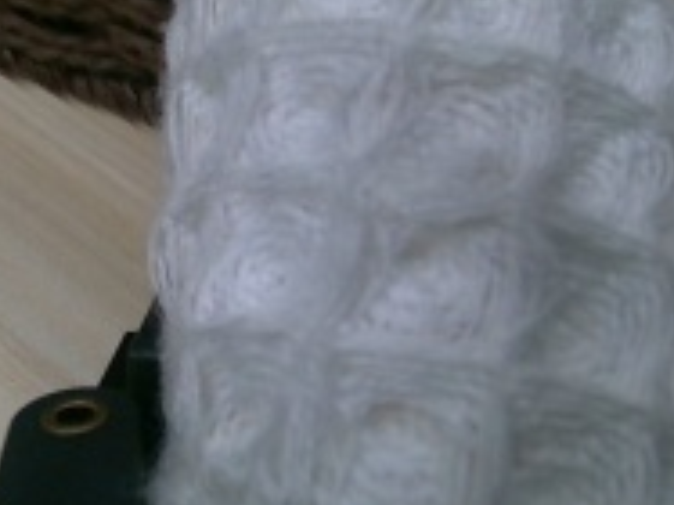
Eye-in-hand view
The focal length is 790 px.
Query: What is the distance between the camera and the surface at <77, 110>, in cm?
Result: Close to 14.9 centimetres.
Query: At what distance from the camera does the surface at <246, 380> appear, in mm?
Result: The camera is 64 millimetres from the surface at <246, 380>.
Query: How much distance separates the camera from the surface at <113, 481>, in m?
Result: The depth is 0.065 metres.
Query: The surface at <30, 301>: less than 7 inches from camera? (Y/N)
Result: Y.
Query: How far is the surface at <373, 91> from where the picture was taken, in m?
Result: Estimated at 0.067 metres.
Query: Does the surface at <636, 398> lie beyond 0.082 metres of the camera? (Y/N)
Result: N.
